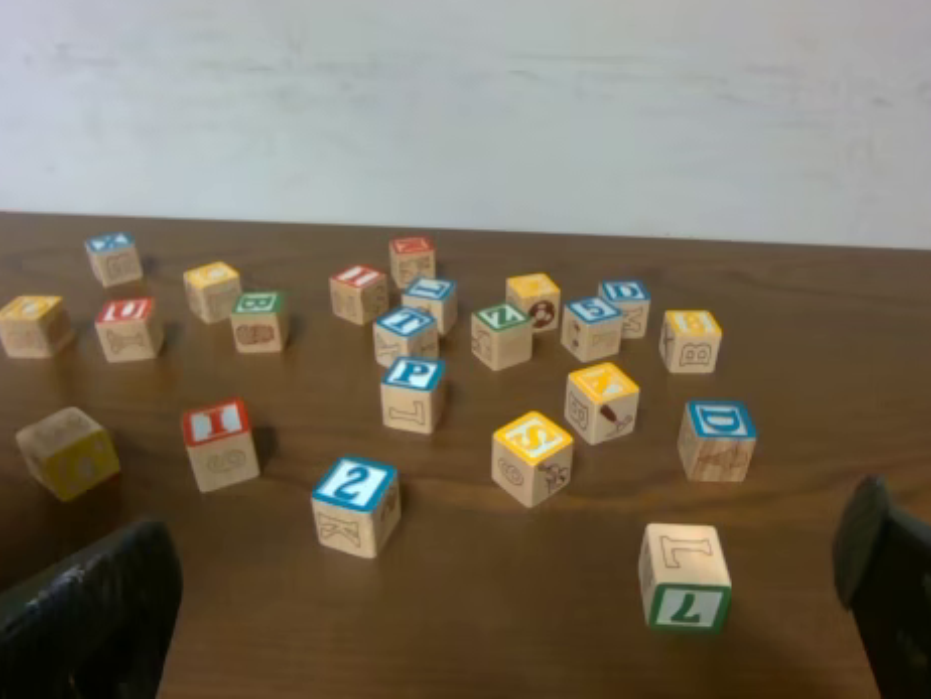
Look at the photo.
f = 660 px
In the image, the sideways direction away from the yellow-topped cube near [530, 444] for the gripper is left.
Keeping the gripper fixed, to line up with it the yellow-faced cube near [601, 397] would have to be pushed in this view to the left.
